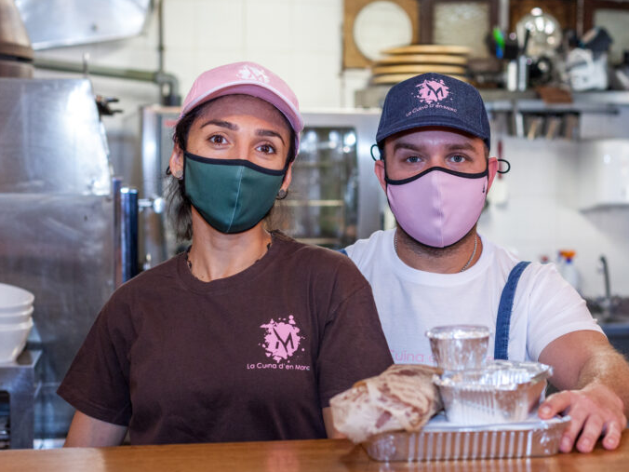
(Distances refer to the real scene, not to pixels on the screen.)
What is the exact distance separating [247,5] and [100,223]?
2258 millimetres

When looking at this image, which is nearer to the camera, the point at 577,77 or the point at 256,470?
the point at 256,470

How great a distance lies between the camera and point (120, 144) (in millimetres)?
4682

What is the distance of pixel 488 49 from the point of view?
488cm

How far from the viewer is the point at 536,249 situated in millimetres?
4994

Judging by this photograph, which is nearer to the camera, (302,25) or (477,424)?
(477,424)

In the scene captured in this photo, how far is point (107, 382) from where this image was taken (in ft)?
5.24

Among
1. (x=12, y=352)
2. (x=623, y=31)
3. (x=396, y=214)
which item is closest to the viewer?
(x=396, y=214)

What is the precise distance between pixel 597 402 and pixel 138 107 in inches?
149

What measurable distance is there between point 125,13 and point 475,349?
3.53 meters

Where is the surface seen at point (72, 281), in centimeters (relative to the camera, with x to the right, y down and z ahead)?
(-74, 14, 281)

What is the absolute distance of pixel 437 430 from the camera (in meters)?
1.10

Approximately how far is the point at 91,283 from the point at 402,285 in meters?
1.31

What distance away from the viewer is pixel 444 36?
4.85 meters

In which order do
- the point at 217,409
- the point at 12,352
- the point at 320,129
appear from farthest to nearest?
1. the point at 320,129
2. the point at 12,352
3. the point at 217,409

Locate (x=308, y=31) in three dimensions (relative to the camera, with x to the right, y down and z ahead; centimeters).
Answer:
(-3, -107, 478)

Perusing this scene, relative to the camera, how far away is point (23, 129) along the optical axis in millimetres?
2811

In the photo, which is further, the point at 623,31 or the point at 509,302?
the point at 623,31

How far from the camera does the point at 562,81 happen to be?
4.59m

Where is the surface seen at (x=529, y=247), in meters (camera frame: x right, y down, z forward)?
(1.19, 0.06, 4.98)

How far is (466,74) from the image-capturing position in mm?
4596

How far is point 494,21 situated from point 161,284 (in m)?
3.72

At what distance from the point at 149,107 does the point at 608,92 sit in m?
2.25
